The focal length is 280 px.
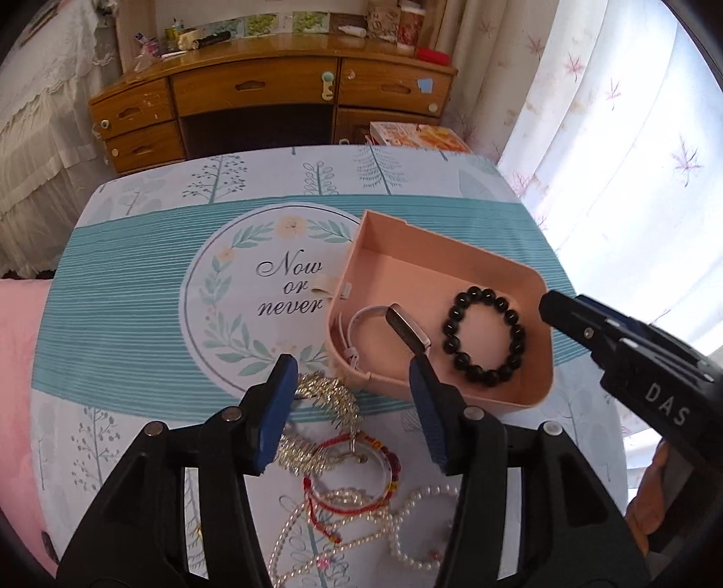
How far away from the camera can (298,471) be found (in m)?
0.155

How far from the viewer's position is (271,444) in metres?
0.074

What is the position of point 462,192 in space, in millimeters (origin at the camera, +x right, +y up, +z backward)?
(144, 122, -336)

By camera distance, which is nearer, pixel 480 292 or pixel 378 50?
pixel 480 292

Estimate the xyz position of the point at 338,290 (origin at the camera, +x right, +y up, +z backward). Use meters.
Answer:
(-0.010, -0.004, -0.178)

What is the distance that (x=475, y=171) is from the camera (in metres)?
0.372

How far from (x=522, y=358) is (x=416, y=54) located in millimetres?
848

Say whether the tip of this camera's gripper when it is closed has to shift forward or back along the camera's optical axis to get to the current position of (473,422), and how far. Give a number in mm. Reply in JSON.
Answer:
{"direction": "back", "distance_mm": 61}

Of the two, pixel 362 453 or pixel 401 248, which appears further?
pixel 401 248

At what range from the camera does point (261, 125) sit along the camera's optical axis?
28.16 inches

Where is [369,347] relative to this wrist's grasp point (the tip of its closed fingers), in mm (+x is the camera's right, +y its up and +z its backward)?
(12, -13, -78)

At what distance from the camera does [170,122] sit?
61.2cm

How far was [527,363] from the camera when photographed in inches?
7.82

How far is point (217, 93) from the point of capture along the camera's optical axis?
587 mm

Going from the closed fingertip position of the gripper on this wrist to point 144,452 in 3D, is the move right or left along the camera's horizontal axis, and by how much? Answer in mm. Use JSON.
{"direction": "left", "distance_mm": 58}

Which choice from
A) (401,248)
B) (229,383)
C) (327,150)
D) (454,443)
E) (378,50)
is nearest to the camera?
(454,443)

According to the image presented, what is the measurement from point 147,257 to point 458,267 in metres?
0.311

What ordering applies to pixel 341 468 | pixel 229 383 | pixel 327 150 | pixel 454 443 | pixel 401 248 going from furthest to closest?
pixel 327 150 → pixel 401 248 → pixel 229 383 → pixel 341 468 → pixel 454 443

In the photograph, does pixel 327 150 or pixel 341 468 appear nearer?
pixel 341 468

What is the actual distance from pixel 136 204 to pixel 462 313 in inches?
15.63

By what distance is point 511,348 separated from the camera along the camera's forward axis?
0.211m

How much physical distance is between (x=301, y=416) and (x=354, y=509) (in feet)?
0.249

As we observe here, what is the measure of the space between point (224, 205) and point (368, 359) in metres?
0.224

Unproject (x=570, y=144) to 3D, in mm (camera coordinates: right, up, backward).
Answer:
(385, 249, -336)

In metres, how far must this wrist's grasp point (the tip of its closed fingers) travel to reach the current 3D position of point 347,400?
0.065

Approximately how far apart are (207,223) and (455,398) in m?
0.279

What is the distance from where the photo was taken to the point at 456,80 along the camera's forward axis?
65.9 centimetres
